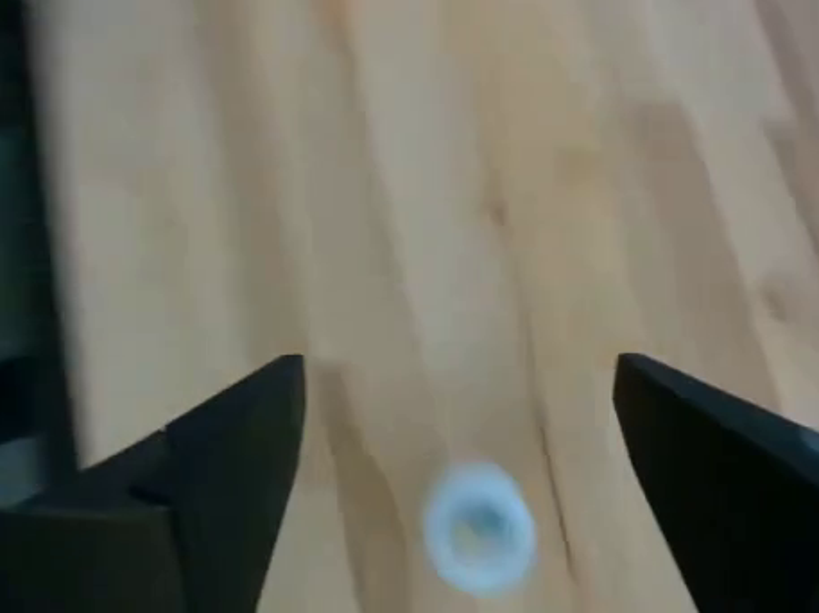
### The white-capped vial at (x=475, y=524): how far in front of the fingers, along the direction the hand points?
8.3 centimeters.

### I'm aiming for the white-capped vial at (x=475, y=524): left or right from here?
Right.

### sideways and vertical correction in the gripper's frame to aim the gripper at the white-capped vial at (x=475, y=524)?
Right by 1.1 centimeters; down by 10.9 centimeters.

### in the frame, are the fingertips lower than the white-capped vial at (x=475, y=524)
No.

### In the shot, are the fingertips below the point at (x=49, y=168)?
Yes.

